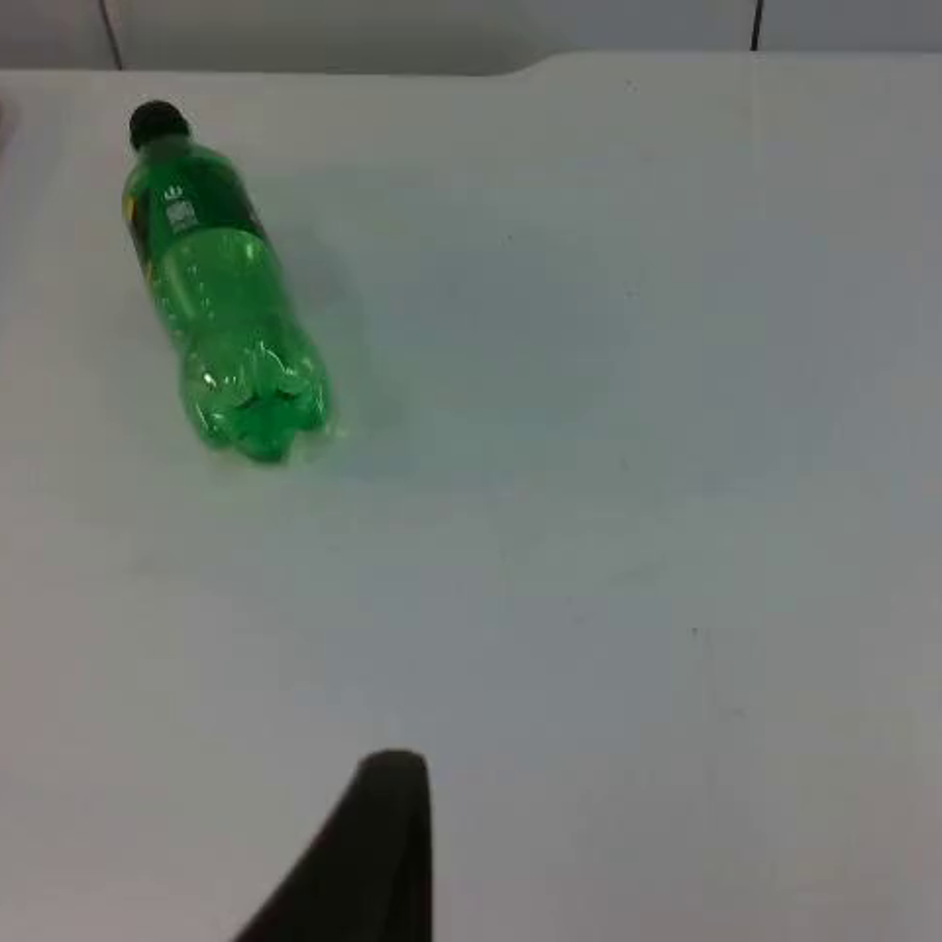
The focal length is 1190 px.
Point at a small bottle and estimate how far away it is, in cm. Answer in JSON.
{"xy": [218, 295], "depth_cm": 52.2}
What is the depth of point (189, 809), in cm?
42.6
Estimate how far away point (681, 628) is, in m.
0.467
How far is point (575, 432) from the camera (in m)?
0.535
